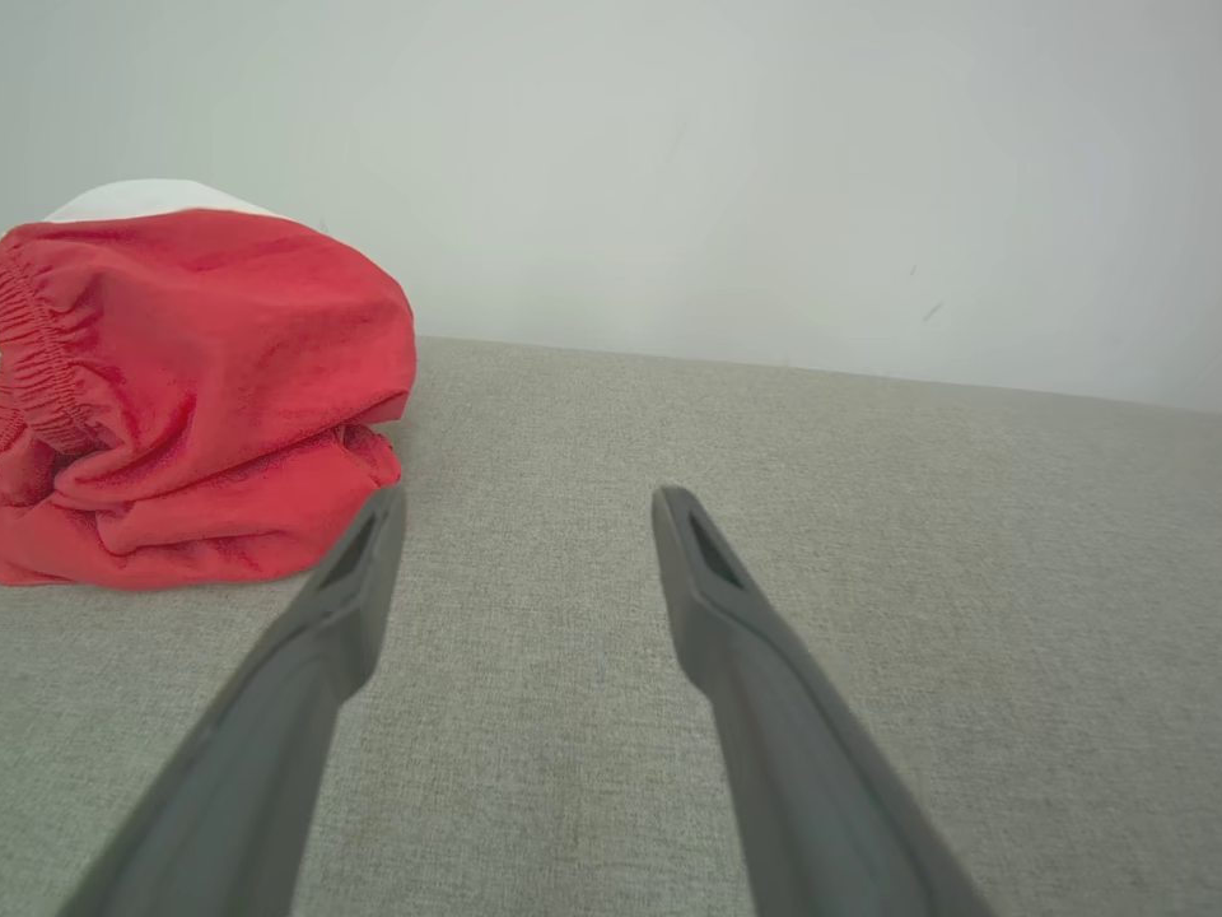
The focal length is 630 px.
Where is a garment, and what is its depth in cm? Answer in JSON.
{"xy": [181, 460], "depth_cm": 22.5}
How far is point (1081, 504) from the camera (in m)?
0.299
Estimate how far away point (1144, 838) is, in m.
0.178
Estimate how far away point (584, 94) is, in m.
0.486
